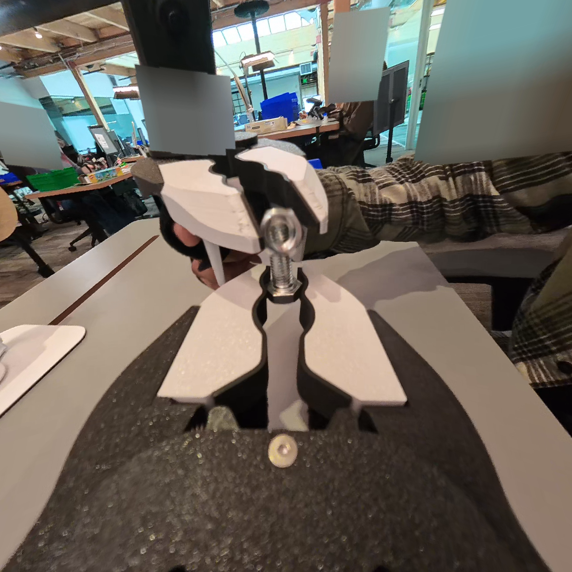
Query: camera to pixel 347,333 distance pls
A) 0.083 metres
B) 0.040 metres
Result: A)
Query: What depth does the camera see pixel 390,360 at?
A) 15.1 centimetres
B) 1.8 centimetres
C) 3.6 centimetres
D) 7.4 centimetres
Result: D)
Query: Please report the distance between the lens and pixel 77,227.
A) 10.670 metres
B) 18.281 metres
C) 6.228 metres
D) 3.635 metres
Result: D)
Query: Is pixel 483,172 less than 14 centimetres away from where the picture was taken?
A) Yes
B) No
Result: B)
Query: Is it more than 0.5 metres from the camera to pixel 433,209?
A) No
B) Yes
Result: A)
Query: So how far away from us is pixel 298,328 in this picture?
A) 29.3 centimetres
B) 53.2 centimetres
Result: A)
